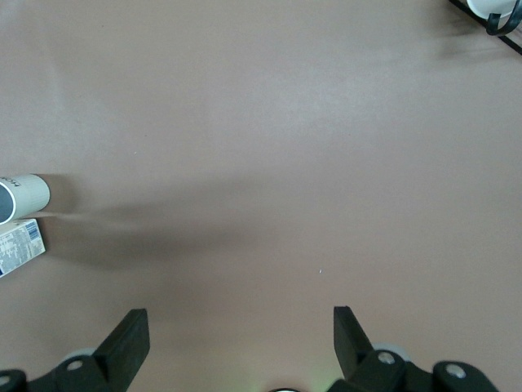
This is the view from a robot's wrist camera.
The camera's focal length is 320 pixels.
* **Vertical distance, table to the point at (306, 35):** 0.0 cm
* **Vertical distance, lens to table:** 60.9 cm
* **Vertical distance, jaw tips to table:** 46.1 cm
